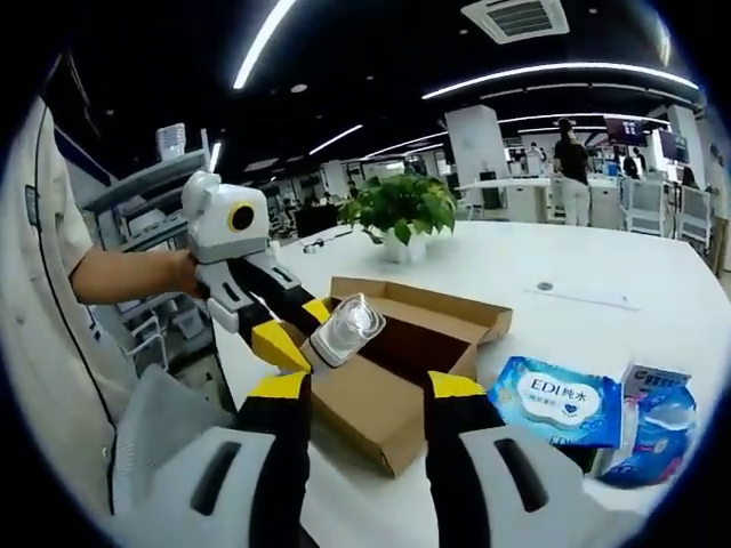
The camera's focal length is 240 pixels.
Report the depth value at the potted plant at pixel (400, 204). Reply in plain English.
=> I'd estimate 673 millimetres.
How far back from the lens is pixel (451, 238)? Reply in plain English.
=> Depth: 924 millimetres.
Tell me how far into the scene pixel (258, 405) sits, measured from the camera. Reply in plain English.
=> 73 millimetres, roughly.
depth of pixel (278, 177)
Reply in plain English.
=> The camera is 5851 millimetres from pixel (278, 177).
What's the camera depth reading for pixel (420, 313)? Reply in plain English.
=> The depth is 430 millimetres.
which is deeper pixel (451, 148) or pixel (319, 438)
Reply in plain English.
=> Pixel (451, 148) sits farther back.
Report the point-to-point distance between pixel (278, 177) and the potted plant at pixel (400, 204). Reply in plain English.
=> About 6185 millimetres apart.
